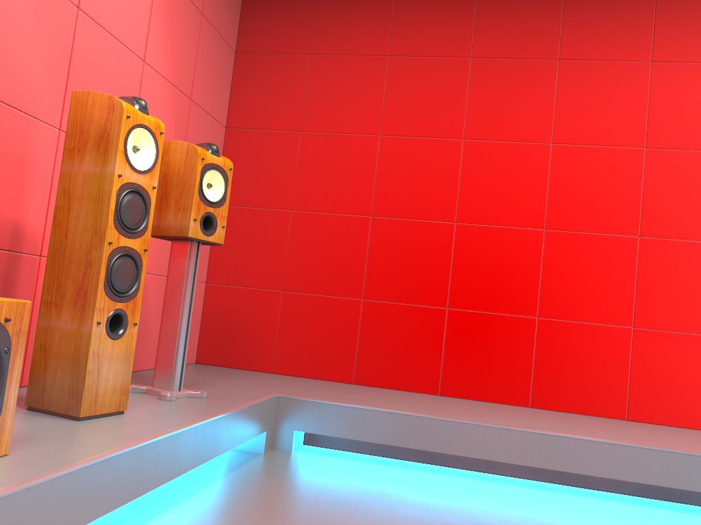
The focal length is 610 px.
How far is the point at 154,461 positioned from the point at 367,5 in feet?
10.0

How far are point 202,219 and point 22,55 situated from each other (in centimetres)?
85

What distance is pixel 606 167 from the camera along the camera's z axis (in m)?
3.40

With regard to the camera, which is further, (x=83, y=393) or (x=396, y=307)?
(x=396, y=307)

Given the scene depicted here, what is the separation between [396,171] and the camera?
363cm

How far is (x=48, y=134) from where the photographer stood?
231cm

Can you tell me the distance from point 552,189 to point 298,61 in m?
1.75

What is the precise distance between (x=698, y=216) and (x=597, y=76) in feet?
3.15

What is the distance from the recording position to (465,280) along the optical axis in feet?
11.5

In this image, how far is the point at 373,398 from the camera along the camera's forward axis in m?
3.06

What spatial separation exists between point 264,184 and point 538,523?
2.48 meters

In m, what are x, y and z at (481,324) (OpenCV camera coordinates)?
(0.74, 0.35, 3.45)

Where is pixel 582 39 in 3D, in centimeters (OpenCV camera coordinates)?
(134, -129, 350)

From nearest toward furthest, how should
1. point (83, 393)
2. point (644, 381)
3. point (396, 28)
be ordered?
1. point (83, 393)
2. point (644, 381)
3. point (396, 28)

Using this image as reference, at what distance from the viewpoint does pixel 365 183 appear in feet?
12.0

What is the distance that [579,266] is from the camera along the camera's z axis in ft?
11.1

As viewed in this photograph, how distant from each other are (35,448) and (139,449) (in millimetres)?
256

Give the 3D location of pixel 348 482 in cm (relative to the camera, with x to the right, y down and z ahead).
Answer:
(-1, 87, 239)

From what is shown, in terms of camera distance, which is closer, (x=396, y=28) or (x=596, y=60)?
(x=596, y=60)

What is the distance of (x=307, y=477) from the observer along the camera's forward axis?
2399 millimetres

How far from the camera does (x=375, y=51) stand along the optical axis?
3.74 metres

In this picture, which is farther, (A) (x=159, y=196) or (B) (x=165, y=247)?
(B) (x=165, y=247)

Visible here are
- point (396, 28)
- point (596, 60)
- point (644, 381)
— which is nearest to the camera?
point (644, 381)
